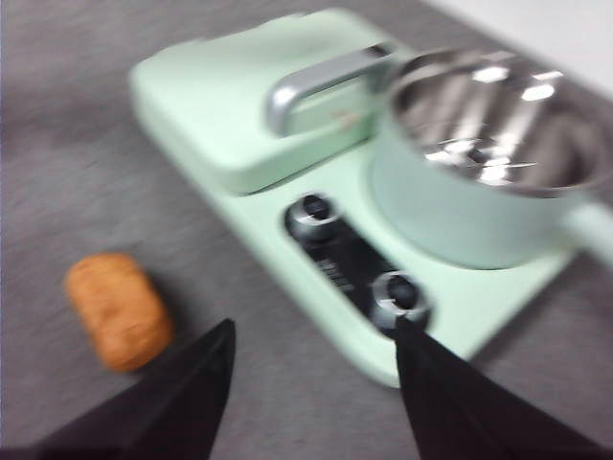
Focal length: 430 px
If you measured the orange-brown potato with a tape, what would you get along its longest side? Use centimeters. 8.6
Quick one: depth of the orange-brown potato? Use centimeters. 28.0
